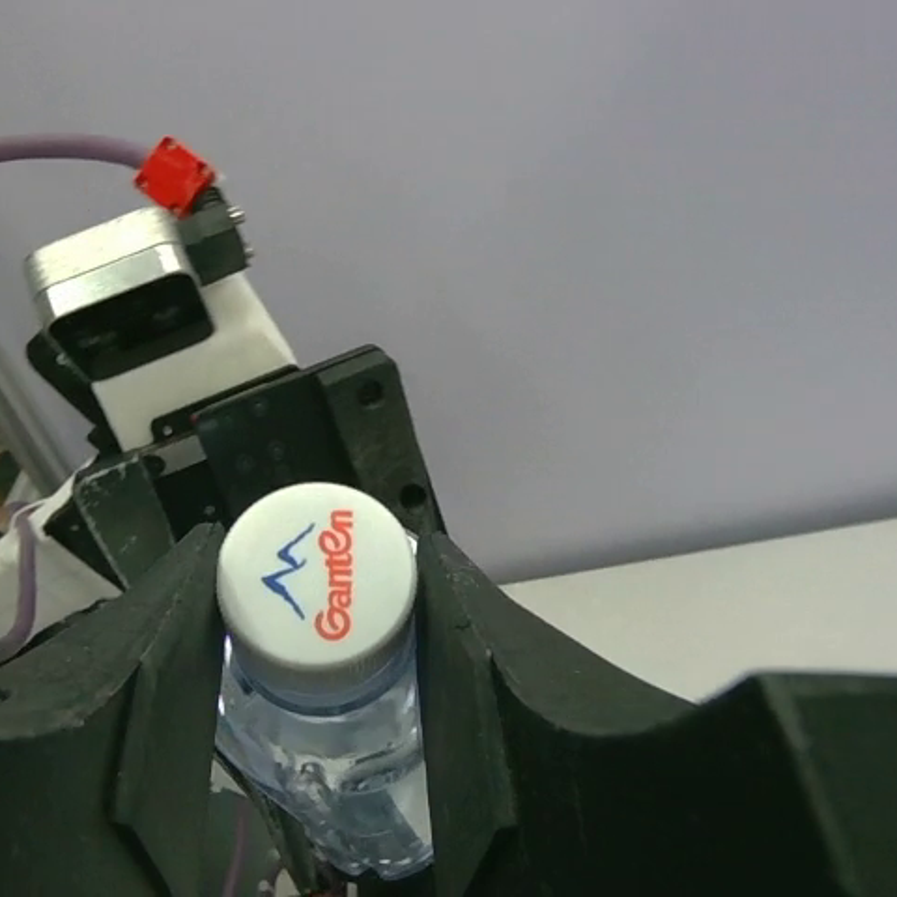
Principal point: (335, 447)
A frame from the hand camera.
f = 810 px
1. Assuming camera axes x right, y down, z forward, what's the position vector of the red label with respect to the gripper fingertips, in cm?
(0.3, 0.8, -2.7)
